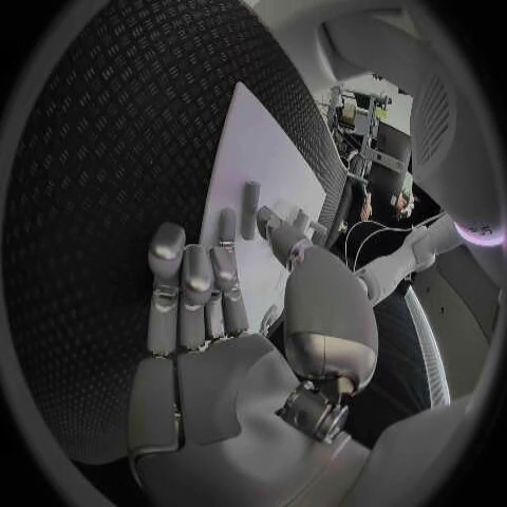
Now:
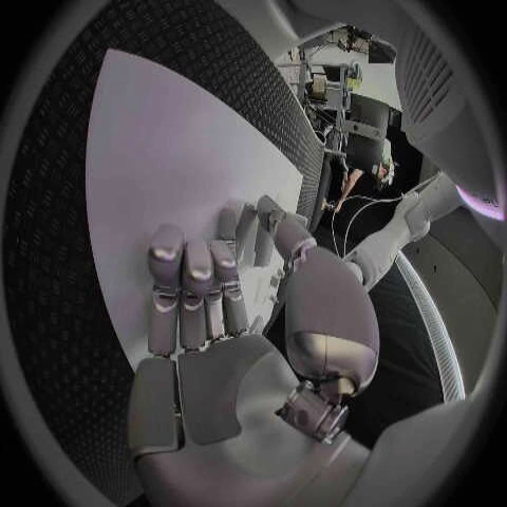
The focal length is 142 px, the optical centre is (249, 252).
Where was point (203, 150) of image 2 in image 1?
[269, 161]
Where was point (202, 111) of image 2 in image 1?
[272, 136]
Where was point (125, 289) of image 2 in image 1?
[210, 231]
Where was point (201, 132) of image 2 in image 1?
[270, 149]
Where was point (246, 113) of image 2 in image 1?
[294, 141]
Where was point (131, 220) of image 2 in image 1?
[228, 188]
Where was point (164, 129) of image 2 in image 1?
[254, 142]
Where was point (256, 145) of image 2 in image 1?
[297, 164]
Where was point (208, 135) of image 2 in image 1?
[273, 152]
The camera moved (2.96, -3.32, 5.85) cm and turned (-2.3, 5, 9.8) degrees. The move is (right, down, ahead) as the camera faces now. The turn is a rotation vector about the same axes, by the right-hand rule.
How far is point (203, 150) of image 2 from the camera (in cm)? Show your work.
In image 1: (269, 161)
Lens distortion: too large to triangulate
Depth ≈ 9.3 cm
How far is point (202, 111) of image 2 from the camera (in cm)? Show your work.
In image 1: (272, 136)
Lens distortion: too large to triangulate
Depth ≈ 8.0 cm
